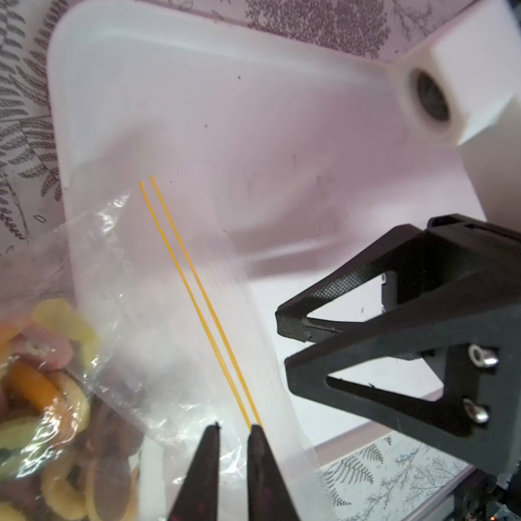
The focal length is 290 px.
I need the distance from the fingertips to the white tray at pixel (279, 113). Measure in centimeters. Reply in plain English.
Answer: It's 16.7 centimeters.
